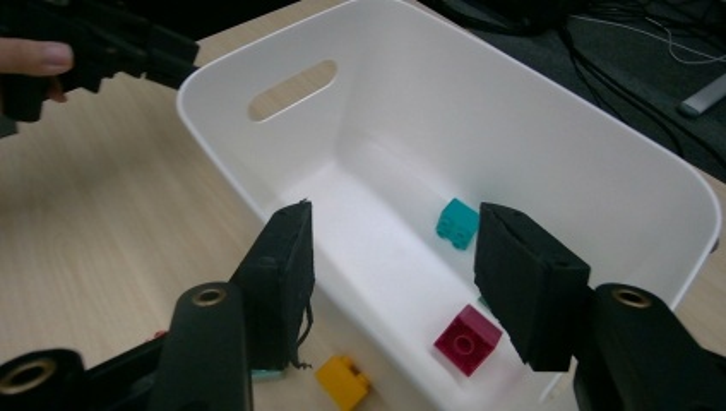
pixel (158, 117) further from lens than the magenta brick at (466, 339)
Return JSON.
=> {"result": true}
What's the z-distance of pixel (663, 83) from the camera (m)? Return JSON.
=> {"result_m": 1.473}
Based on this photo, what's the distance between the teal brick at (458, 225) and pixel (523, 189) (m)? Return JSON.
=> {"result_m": 0.056}
